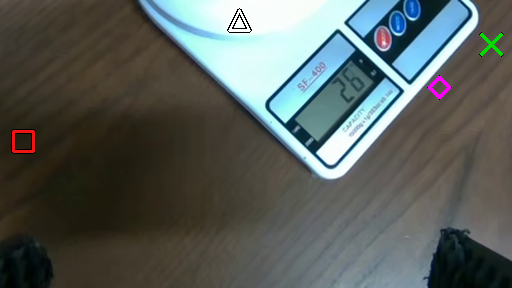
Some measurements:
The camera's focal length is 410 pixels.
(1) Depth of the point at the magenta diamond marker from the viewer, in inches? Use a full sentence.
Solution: The photo places the point at the magenta diamond marker at a depth of 10.5 inches.
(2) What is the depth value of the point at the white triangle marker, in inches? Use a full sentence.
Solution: The photo places the point at the white triangle marker at a depth of 9.3 inches.
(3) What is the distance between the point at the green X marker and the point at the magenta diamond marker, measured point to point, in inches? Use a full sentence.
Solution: The point at the magenta diamond marker lies at a distance from the point at the green X marker of about 1.9 inches.
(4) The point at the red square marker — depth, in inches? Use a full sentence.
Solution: The camera sees the point at the red square marker at a depth of 10.0 inches.
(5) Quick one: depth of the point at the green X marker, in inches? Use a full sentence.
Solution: From the lens, the point at the green X marker is about 10.8 inches away.
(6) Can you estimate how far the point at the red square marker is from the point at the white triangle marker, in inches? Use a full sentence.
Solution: The distance separating the point at the white triangle marker and the point at the red square marker is roughly 6.1 inches.
